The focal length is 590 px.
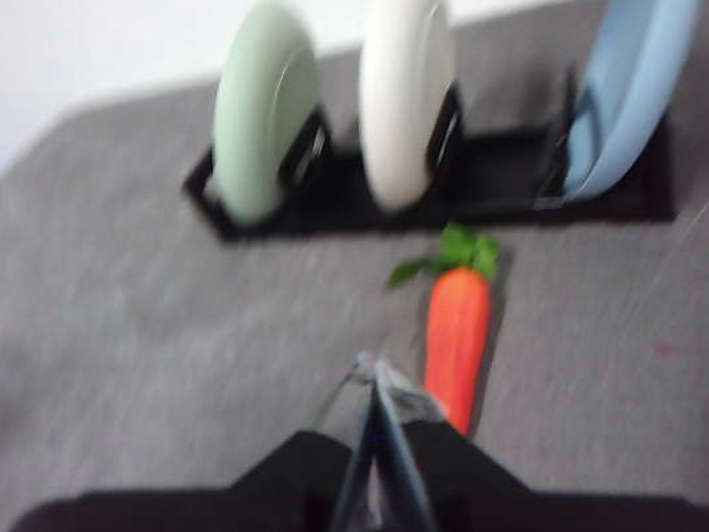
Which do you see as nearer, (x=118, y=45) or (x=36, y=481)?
(x=36, y=481)

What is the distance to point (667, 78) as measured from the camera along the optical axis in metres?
0.316

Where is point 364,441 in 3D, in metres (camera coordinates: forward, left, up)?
(0.105, -0.002, -0.031)

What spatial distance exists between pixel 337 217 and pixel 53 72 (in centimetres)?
75.1

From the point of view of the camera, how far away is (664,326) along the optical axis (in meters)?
0.359

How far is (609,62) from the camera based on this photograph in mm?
455

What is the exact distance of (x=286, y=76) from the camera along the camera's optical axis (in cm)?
47.1

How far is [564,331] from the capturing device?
383 millimetres

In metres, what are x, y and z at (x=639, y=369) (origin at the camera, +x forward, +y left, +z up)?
(0.346, -0.167, -0.061)

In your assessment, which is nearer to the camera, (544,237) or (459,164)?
(544,237)

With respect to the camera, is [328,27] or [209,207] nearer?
[209,207]

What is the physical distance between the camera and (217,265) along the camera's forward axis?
0.574m

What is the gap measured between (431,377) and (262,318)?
0.182 metres

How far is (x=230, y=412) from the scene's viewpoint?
439mm

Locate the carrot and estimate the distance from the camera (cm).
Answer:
(458, 342), 37.1 cm

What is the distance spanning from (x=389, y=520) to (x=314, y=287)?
0.397 m

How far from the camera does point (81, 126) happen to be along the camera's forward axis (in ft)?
3.223

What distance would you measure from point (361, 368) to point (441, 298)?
272 millimetres
